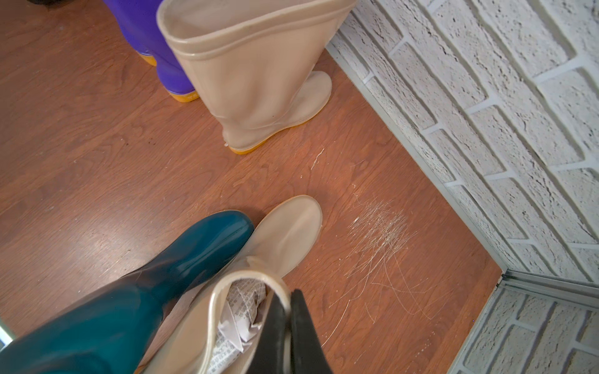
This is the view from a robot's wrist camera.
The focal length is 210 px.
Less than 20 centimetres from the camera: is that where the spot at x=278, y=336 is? yes
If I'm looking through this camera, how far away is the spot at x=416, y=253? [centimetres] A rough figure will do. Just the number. 46
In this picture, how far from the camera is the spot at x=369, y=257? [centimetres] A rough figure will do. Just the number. 43
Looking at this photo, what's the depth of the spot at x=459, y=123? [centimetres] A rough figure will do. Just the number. 40
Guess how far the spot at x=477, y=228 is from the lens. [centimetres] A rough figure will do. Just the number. 53
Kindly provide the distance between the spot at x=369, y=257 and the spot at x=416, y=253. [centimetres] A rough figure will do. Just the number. 12
